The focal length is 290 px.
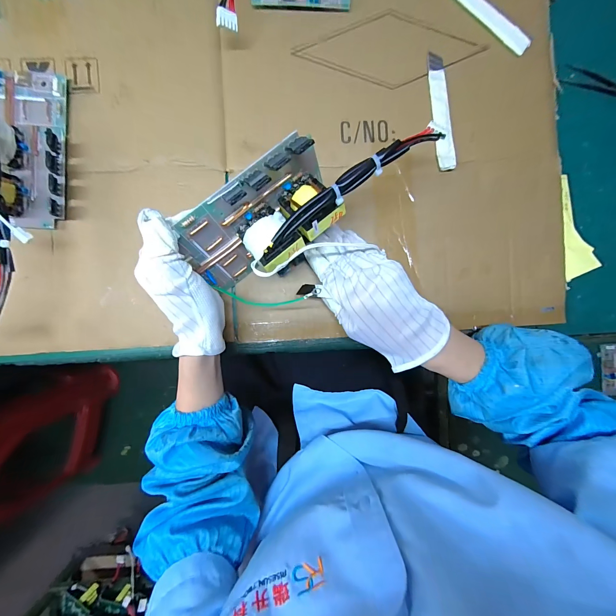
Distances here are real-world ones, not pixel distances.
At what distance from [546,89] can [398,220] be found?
0.795 ft

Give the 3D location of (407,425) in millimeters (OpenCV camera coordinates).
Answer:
(145, 172, 420)

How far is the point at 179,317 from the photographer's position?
0.840 feet

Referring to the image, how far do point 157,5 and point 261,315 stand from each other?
14.83 inches

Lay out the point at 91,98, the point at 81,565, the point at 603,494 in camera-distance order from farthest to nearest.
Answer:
the point at 81,565 > the point at 91,98 > the point at 603,494

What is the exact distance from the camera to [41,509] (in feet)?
3.515

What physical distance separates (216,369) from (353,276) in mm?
172

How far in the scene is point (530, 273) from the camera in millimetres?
349

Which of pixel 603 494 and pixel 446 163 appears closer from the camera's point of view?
pixel 603 494

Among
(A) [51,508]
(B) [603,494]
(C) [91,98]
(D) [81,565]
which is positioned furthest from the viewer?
(A) [51,508]

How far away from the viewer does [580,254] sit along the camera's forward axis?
34.7 cm

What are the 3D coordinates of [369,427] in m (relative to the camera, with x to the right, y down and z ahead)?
(0.086, 0.166, 0.401)

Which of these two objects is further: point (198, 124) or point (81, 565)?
point (81, 565)

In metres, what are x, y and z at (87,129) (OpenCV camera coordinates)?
(-0.247, -0.199, 0.322)

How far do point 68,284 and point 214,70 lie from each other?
295 millimetres

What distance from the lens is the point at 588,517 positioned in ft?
0.652

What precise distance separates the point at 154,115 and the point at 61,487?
56.99 inches

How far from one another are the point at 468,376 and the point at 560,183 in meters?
0.272

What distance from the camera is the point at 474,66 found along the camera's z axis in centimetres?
34.4

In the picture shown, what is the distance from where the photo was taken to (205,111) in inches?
13.07

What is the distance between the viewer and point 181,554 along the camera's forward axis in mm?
266

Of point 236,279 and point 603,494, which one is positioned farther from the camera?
point 236,279

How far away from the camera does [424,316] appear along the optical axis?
289 mm
